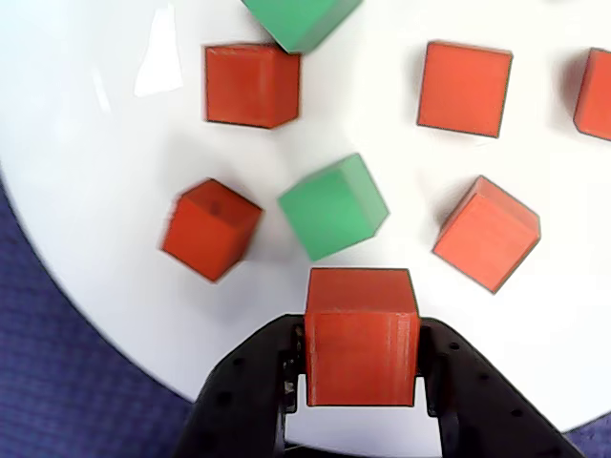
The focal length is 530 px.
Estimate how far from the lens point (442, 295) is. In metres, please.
0.17 metres.
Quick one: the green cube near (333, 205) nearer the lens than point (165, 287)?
Yes.
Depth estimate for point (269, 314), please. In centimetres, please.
19 centimetres.
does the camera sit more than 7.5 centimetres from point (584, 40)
Yes.
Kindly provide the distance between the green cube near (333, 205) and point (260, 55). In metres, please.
0.05 metres.
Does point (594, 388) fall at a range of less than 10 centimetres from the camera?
No.
